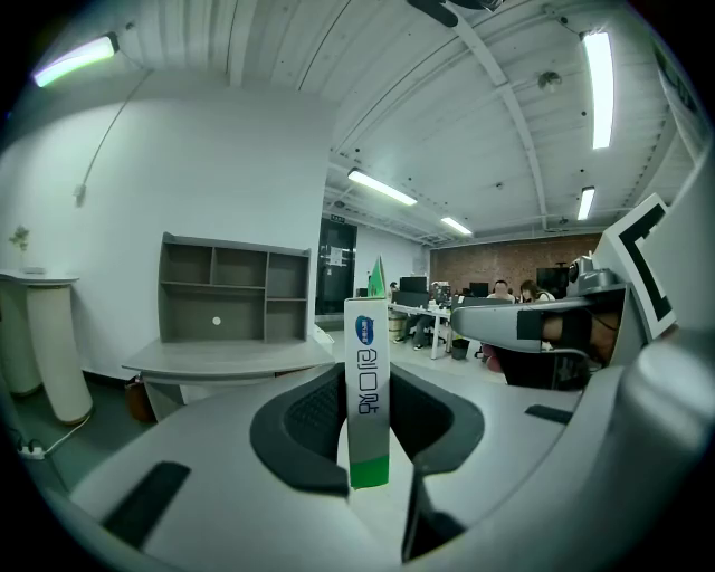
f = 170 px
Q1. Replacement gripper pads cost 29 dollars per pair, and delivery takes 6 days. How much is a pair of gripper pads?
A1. 29 dollars

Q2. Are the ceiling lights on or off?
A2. The ceiling lights are on.

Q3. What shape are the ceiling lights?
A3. The ceiling lights are long, narrow rectangles.

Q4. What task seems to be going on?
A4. A gripper seems to be picking up or holding a narrow white and green box.

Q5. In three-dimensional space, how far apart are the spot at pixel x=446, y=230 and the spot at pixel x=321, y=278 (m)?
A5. 3.66

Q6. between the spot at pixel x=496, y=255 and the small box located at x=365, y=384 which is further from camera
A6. spot at pixel x=496, y=255

